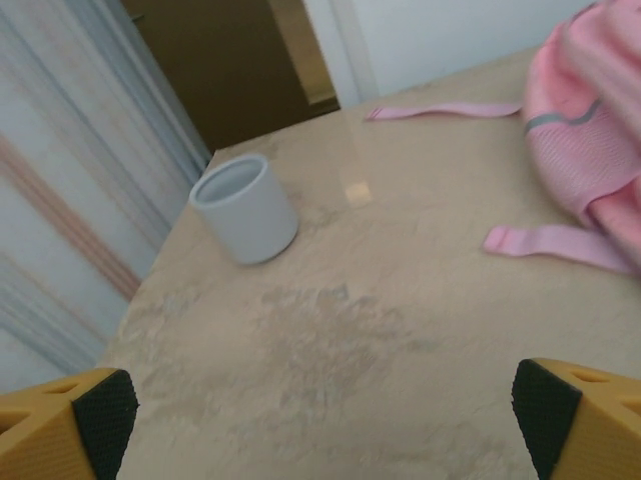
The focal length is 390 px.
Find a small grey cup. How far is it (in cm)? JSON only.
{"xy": [243, 207], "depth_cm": 30.4}
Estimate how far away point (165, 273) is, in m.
0.400
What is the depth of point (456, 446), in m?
0.186
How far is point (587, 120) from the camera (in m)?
0.264
